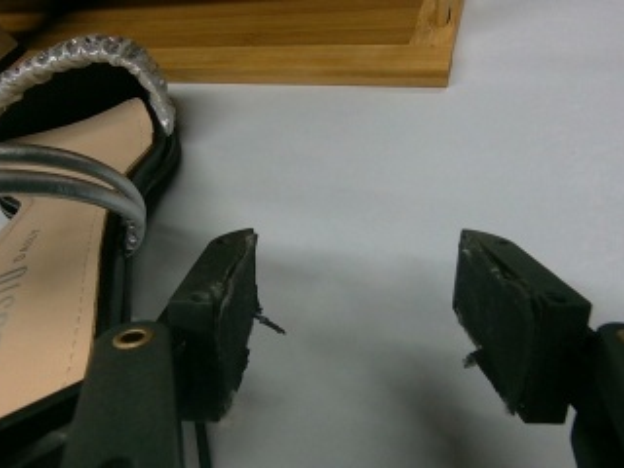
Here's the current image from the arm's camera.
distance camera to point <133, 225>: 4.6 in
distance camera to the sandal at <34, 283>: 4.2 in
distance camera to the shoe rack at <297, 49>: 8.6 in
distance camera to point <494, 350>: 3.1 in
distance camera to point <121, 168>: 6.6 in
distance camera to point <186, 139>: 8.3 in
